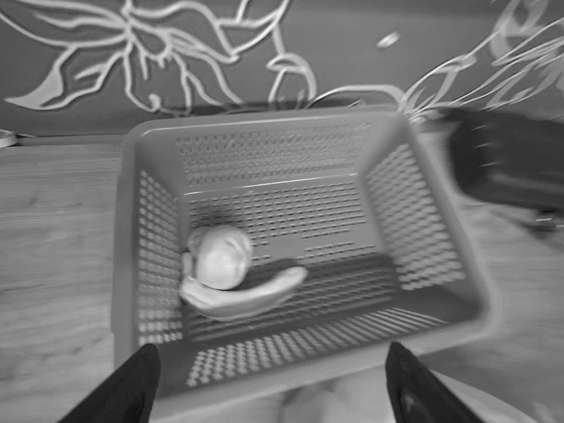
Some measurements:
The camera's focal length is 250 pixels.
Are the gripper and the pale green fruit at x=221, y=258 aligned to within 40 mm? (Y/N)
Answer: N
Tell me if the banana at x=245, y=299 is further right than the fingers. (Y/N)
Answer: N
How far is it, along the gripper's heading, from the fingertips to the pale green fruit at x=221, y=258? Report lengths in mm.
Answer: Counting only the direction the gripper points, the pale green fruit at x=221, y=258 is ahead of the jaw tips by 160 mm.
